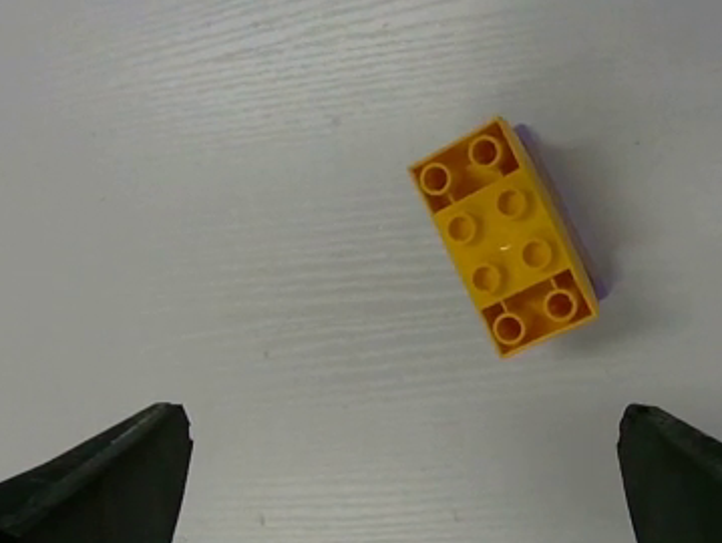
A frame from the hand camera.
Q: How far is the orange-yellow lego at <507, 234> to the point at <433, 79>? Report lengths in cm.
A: 7cm
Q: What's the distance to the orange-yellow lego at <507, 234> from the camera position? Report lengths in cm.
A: 22cm
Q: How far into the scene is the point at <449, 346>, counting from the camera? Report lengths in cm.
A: 27cm
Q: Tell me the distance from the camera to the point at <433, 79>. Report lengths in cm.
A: 27cm
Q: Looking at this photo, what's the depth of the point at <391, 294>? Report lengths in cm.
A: 28cm
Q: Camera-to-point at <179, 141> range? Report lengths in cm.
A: 30cm
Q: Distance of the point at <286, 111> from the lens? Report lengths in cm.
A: 29cm
